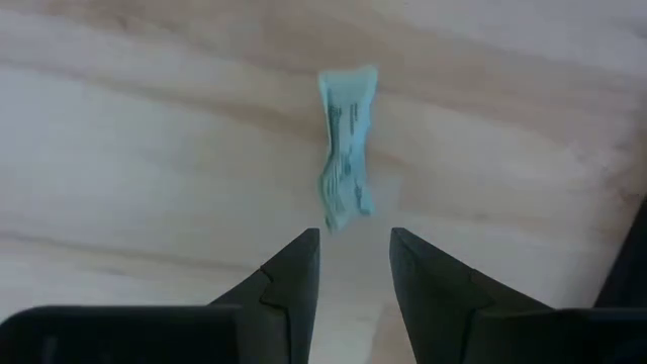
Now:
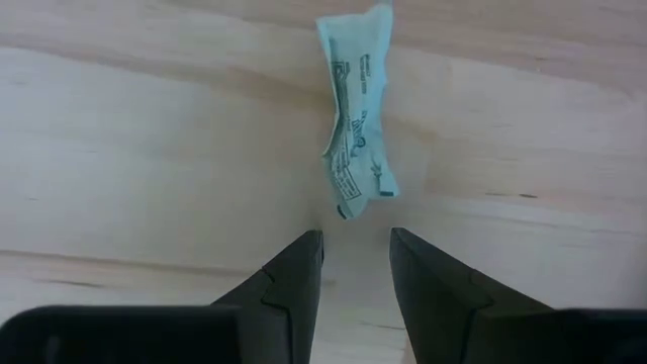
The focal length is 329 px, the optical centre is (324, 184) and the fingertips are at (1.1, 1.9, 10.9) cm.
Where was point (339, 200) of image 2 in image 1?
[327, 214]
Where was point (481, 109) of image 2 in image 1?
[448, 146]
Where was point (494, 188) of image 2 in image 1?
[456, 209]
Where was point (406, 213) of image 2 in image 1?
[382, 227]
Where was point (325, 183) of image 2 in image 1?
[316, 200]
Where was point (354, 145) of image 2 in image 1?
[342, 171]
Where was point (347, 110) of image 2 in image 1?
[338, 144]
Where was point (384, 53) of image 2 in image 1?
[369, 103]
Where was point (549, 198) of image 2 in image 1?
[501, 219]
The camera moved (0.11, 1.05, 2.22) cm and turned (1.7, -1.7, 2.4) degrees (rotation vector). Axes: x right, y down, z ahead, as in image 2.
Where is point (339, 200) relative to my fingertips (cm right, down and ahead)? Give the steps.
In image 1: (327, 214)
Lens distortion: small
Corrected for the turn = (327, 214) rotated by (-1.7, 1.7, -2.4) degrees = (338, 224)
Shift in y = 224 - 200 = 24 px
Pixels from centre = 224 - 184 = 40 px
Depth = (focal length * move down - pixels from centre * move ahead) / shift = (329 * 1.05 - 40 * 2.22) / 24 = (345.45 - 88.8) / 24 = 256.65 / 24 = 10.7 cm
Right of the camera = (x - centre x) * depth / focal length = (339 - 324) * 10.7 / 329 = 0.5 cm
Down from the camera = (y - centre y) * depth / focal length = (200 - 184) * 10.7 / 329 = 0.5 cm
From the fingertips = (right, down, depth) - fingertips = (0.5, 0.5, 10.7) - (1.1, 1.9, 10.9) = (-0.6, -1.4, -0.2) cm
Would closing now pinch that exact spot? maybe
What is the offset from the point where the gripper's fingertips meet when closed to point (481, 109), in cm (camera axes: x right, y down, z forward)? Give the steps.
In image 1: (448, 146)
Lens distortion: small
Corrected for the turn = (448, 146) rotated by (-1.7, 1.7, -2.4) degrees = (457, 150)
Shift in y = 150 - 109 = 41 px
Pixels from centre = 150 - 184 = -34 px
Depth = (focal length * move down - pixels from centre * move ahead) / shift = (329 * 1.05 - (-34) * 2.22) / 41 = (345.45 - (-75.48)) / 41 = 420.93 / 41 = 10.3 cm
Right of the camera = (x - centre x) * depth / focal length = (481 - 324) * 10.3 / 329 = 4.9 cm
Down from the camera = (y - centre y) * depth / focal length = (109 - 184) * 10.3 / 329 = -2.3 cm
From the fingertips = (right, down, depth) - fingertips = (4.9, -2.3, 10.3) - (1.1, 1.9, 10.9) = (3.8, -4.2, -0.6) cm
Would closing now pinch that exact spot? no
